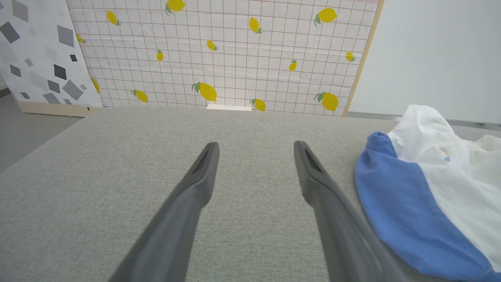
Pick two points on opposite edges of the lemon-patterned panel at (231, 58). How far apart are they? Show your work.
Real size ≈ 125.0 cm
Endpoints: (85, 58), (364, 58)
Size in the image = 364 - 85 = 279 px
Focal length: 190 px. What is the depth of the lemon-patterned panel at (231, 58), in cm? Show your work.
Depth = focal length × real size / size in the image = 190 × 125.0 / 279 = 85.1 cm
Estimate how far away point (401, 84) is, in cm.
101.5
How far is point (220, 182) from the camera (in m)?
0.24
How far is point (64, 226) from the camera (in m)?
0.18
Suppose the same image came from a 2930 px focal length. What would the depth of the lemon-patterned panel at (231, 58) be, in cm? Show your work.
Depth = focal length × real size / size in the image = 2930 × 125.0 / 279 = 1312.7 cm
